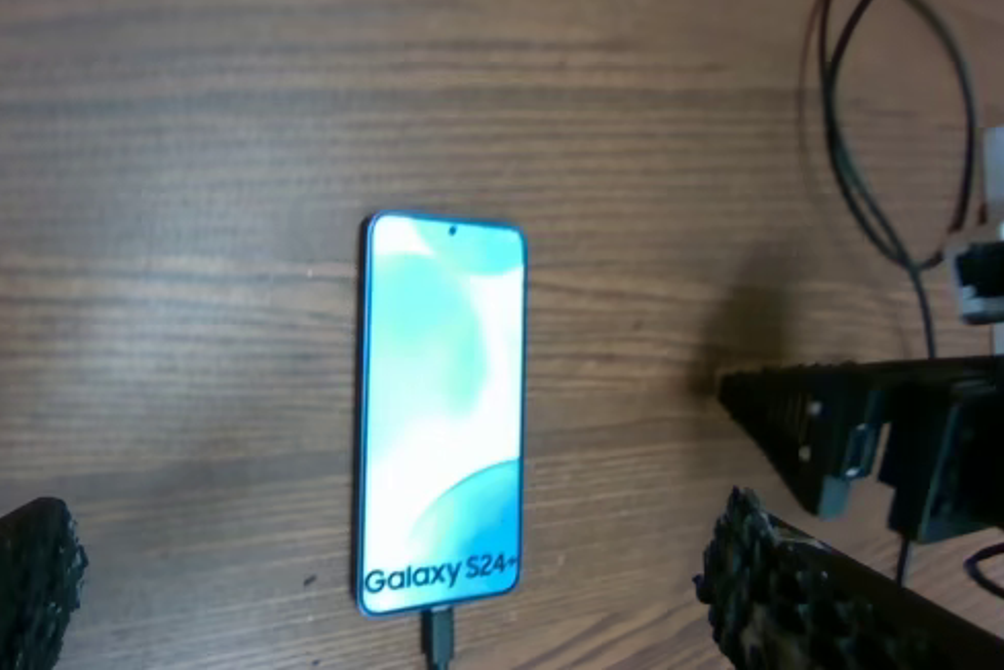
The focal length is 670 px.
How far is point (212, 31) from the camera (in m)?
0.245
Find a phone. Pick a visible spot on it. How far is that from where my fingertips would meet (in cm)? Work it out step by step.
Where the fingertips would meet: pixel (399, 540), depth ~ 9.5 cm
Phone: pixel (442, 323), depth ~ 27.5 cm
Ahead = object depth - fingertip depth = 27.5 - 9.5 = 18.0 cm
Right of the fingertips ~ 1.6 cm
Down from the fingertips ~ -2.5 cm
Distance = sqrt(ahead**2 + right**2 + down**2) = sqrt(18.0**2 + 1.6**2 + (-2.5)**2) = 18.2 cm
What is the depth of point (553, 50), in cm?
31.6
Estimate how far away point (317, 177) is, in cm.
26.1
